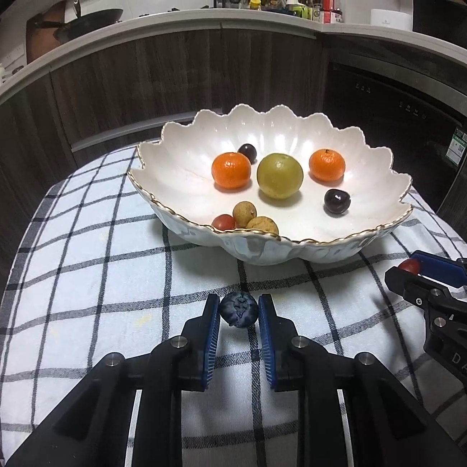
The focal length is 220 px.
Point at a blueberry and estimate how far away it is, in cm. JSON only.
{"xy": [238, 308], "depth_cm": 11.2}
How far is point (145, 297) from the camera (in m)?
0.16
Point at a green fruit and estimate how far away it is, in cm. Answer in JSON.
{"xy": [280, 174], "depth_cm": 20.0}
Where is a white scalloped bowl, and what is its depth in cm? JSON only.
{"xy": [174, 180], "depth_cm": 22.8}
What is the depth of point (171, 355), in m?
0.07
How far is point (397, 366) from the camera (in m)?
0.11
